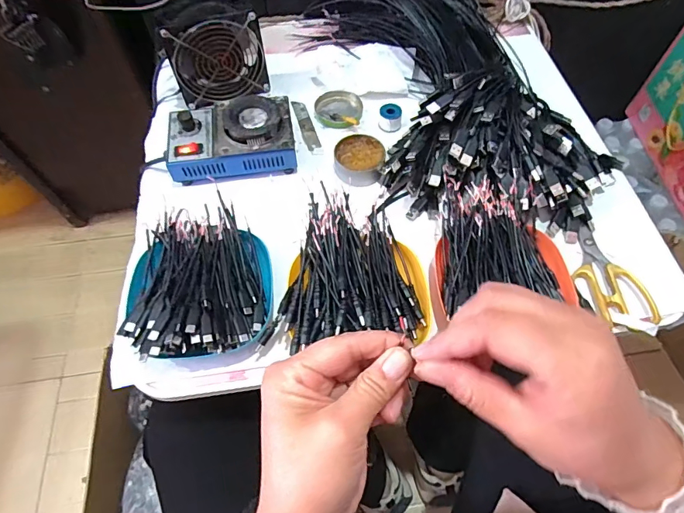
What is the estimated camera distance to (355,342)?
0.805 feet

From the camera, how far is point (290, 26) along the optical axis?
0.706m

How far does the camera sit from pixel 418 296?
438 mm

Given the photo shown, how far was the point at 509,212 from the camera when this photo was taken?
451 millimetres

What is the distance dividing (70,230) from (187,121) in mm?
796

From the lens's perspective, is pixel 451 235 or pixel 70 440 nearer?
pixel 451 235

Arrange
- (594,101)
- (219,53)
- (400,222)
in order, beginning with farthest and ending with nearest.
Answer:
1. (594,101)
2. (219,53)
3. (400,222)

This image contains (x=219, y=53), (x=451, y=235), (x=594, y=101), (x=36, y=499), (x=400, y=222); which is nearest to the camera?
(x=451, y=235)

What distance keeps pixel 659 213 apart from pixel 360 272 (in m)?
0.767

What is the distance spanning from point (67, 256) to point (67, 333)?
20.6 centimetres

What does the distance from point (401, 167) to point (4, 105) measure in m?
0.777

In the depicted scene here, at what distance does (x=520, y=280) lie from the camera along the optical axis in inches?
16.06

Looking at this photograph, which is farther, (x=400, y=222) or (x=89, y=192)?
(x=89, y=192)

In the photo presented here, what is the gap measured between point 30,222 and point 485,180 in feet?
3.825

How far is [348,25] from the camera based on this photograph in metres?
0.676

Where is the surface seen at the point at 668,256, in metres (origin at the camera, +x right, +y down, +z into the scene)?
(0.378, 0.000, 0.484)

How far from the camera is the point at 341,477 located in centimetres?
21.6

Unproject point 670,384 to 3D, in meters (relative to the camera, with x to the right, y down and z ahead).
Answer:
(0.582, 0.227, 0.738)

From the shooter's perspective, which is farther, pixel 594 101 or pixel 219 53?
pixel 594 101

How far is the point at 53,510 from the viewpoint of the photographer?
847mm

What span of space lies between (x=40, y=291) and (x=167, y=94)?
0.670 m

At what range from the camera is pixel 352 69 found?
61.6 cm

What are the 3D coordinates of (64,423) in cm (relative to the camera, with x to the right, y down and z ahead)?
(-56.7, 34.3, 92.2)
